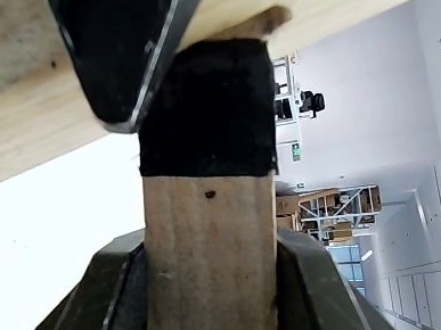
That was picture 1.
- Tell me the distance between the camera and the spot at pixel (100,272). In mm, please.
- about 67 millimetres
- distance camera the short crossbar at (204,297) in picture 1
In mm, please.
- about 72 millimetres
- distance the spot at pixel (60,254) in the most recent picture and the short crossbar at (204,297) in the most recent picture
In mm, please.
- about 177 millimetres
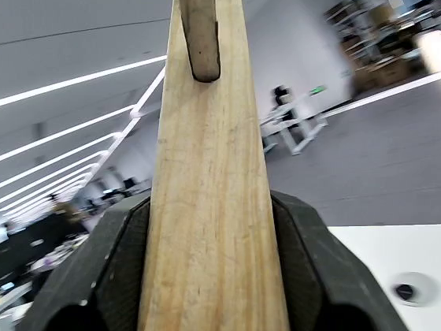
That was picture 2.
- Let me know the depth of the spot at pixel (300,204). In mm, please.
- about 75 millimetres
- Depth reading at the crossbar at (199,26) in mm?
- about 94 millimetres
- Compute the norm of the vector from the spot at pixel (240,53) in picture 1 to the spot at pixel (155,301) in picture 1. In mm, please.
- about 56 millimetres
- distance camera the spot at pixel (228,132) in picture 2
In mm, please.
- about 94 millimetres
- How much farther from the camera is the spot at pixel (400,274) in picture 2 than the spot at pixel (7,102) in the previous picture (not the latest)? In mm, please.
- 271 millimetres
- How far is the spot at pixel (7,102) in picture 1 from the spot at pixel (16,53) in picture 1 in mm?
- about 12 millimetres
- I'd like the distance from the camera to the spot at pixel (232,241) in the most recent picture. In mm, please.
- about 73 millimetres
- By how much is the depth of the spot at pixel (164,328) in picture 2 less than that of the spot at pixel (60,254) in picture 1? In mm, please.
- 153 millimetres
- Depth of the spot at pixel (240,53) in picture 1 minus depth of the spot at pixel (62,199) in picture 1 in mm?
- about -153 millimetres
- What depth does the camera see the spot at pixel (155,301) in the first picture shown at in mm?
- about 74 millimetres
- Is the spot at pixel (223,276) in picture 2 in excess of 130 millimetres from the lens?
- no
